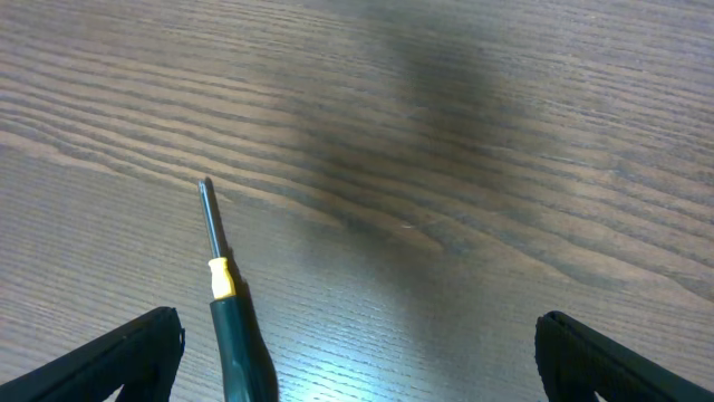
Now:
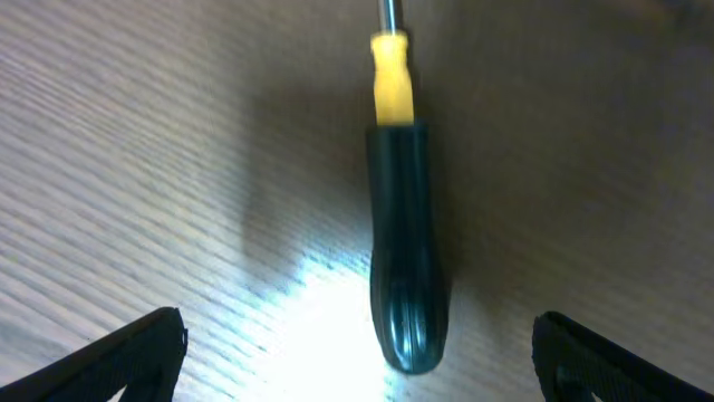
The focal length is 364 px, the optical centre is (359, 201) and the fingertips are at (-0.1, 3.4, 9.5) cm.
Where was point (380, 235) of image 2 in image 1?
[225, 356]
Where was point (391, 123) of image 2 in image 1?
[222, 297]
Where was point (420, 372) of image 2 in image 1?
out of view
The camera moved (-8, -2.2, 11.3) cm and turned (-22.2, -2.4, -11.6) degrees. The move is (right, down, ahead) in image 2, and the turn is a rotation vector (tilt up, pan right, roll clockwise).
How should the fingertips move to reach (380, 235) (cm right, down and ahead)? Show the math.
Match in image 1: (225, 356)
Lens distortion: small
Without the rotation = (225, 356) rotated by (22.2, 2.4, 11.6) degrees = (238, 181)
Disparity in x = 238 - 380 = -142 px
Pixels from centre = 238 - 359 = -121 px
Depth = (focal length × move right - pixels from centre × move ahead) / disparity = (364 × (-8) - (-121) × 11.3) / (-142) = (-2912 - (-1367.3)) / (-142) = -1544.7 / (-142) = 10.9 cm
Right of the camera = (x - centre x) × depth / focal length = (380 - 359) × 10.9 / 364 = 0.6 cm
Down from the camera = (y - centre y) × depth / focal length = (235 - 201) × 10.9 / 364 = 1.0 cm
Offset = (right, down, depth) - fingertips = (0.6, 1.0, 10.9) - (-0.1, 3.4, 9.5) = (0.7, -2.4, 1.4) cm
Is that point where the fingertips would close? no
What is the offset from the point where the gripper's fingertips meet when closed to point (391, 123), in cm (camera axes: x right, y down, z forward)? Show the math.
Match in image 1: (222, 297)
Lens distortion: small
Without the rotation = (222, 297) rotated by (22.2, 2.4, 11.6) degrees = (239, 127)
Disparity in x = 239 - 391 = -152 px
Pixels from centre = 239 - 359 = -120 px
Depth = (focal length × move right - pixels from centre × move ahead) / disparity = (364 × (-8) - (-120) × 11.3) / (-152) = (-2912 - (-1356)) / (-152) = -1556 / (-152) = 10.2 cm
Right of the camera = (x - centre x) × depth / focal length = (391 - 359) × 10.2 / 364 = 0.9 cm
Down from the camera = (y - centre y) × depth / focal length = (123 - 201) × 10.2 / 364 = -2.2 cm
Offset = (right, down, depth) - fingertips = (0.9, -2.2, 10.2) - (-0.1, 3.4, 9.5) = (1.0, -5.6, 0.7) cm
Is that point where the fingertips would close? no
